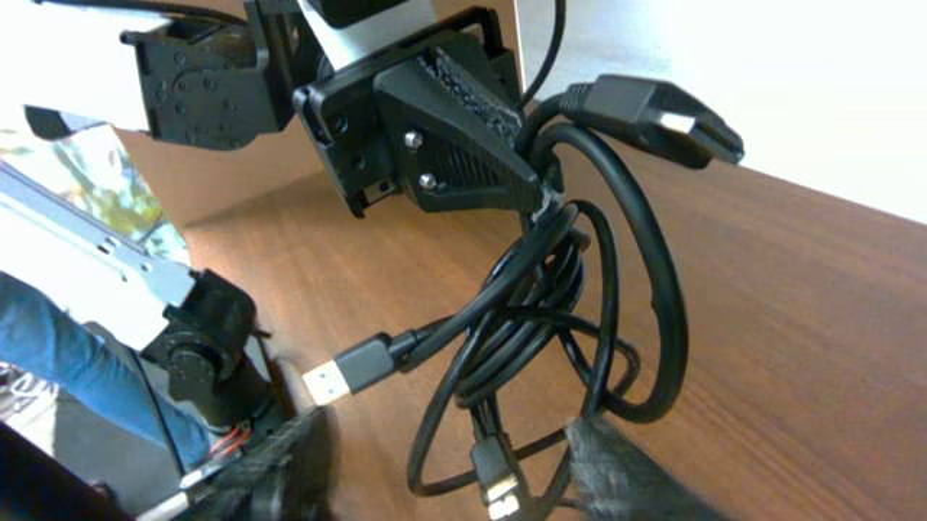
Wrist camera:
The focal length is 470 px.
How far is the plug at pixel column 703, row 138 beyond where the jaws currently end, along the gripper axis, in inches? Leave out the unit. 2.2
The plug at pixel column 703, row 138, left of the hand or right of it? right
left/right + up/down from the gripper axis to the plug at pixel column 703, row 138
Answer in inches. right: 2.5, up: 1.9
